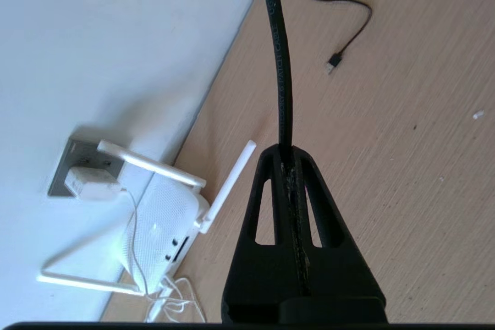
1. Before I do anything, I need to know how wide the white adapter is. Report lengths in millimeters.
Approximately 46 millimeters
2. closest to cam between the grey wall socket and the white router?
The grey wall socket
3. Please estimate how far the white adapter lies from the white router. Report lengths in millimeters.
Approximately 138 millimeters
